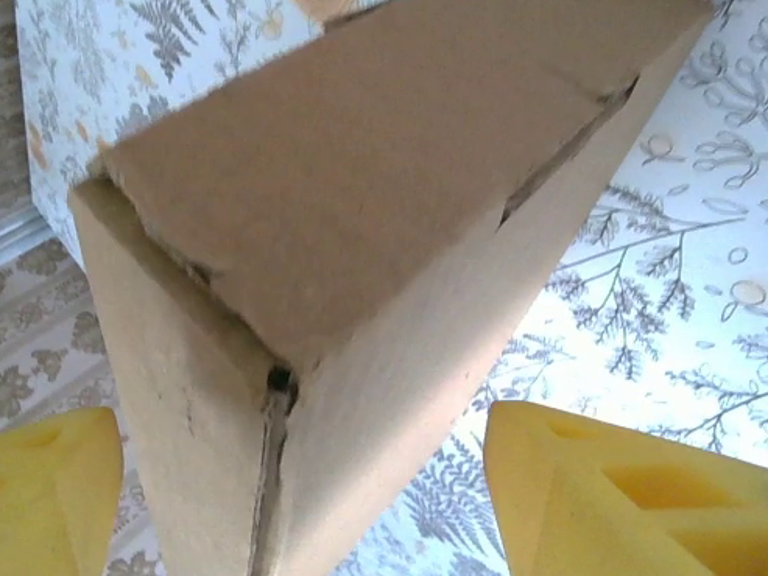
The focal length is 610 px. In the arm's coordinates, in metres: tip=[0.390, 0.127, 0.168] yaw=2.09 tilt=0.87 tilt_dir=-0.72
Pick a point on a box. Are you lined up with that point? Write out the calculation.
Box: pixel (320, 248)
Spot straight below the gripper: (322, 417)
Gap right in the image: about -0.008 m
Gap up in the image: about 0.026 m
Image right, in the arm's axes = (cos(yaw), sin(yaw)) = (cos(2.09), sin(2.09)) = (-0.496, 0.868)
Image up, in the arm's axes = (-sin(yaw), cos(yaw)) = (-0.868, -0.496)
Move = gap right * image right + gap up * image up = -0.008 * (-0.496, 0.868) + 0.026 * (-0.868, -0.496) = (-0.019, -0.020) m
Goal = tip + move = (0.390, 0.127) + (-0.019, -0.020) = (0.371, 0.107) m
Distance to move = sqrt((-0.019)^2 + (-0.020)^2) = 0.028 m
Lined up (within 0.02 m)? 0.028 >= 0.02, so no
